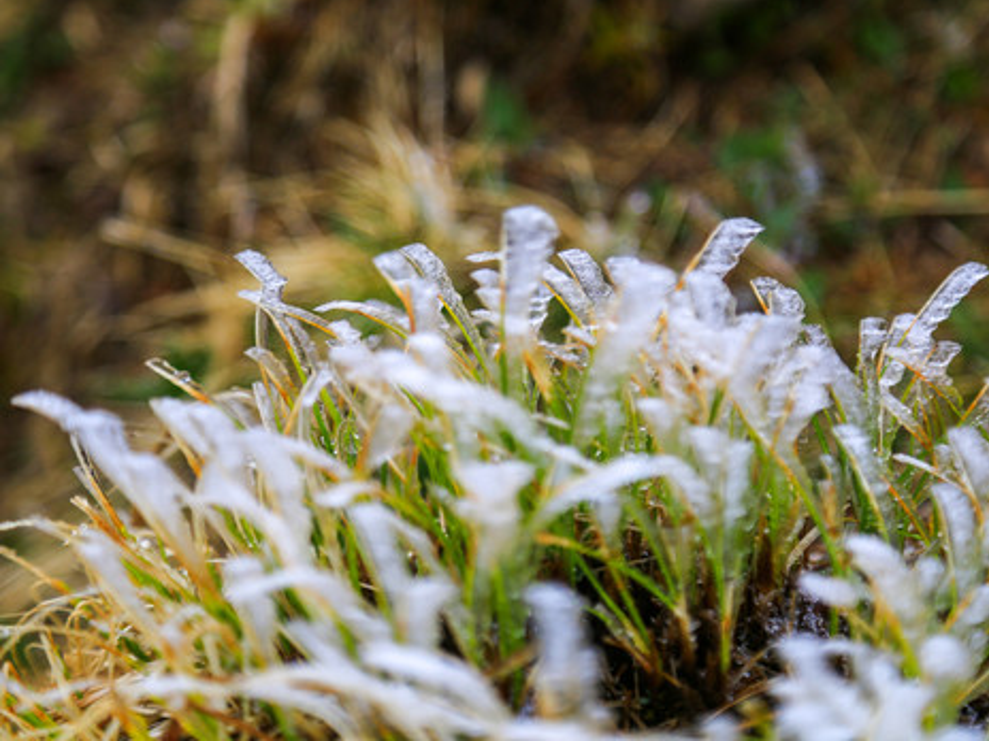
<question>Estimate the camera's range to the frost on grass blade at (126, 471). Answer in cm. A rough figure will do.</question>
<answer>27</answer>
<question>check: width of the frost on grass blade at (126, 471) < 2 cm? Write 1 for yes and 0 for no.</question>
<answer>1</answer>
